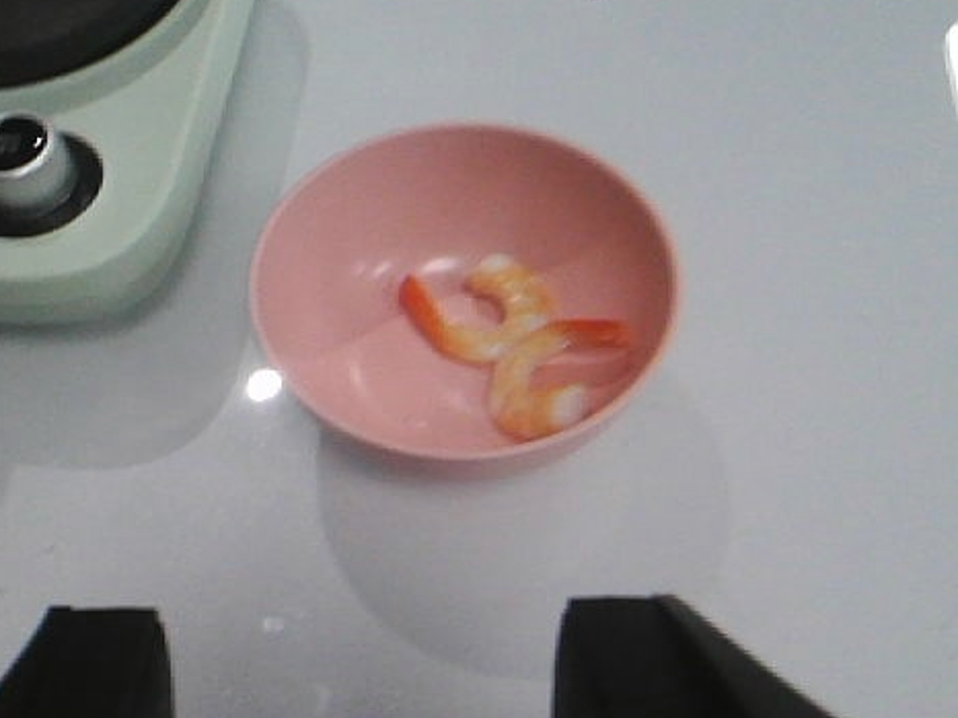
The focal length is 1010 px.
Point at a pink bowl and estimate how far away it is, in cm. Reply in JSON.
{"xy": [420, 202], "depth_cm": 34.8}
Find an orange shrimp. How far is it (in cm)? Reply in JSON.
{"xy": [498, 280], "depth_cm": 34.7}
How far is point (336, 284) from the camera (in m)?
0.344
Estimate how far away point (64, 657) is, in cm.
9.7
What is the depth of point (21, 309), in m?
0.342
